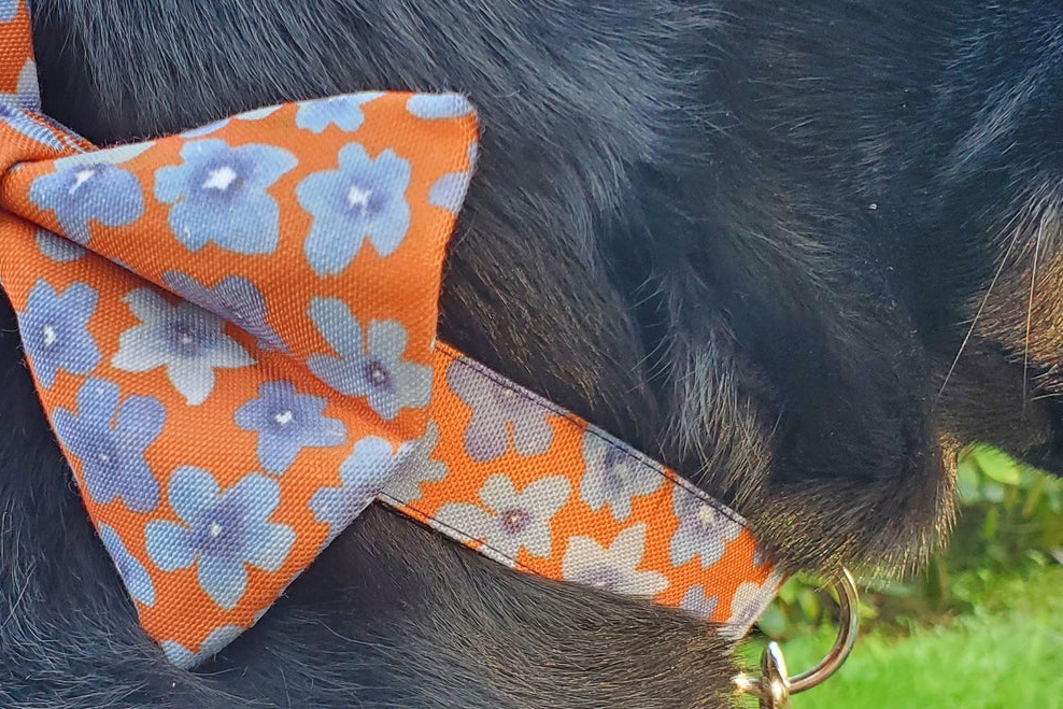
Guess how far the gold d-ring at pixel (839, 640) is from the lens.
approx. 43.0 cm
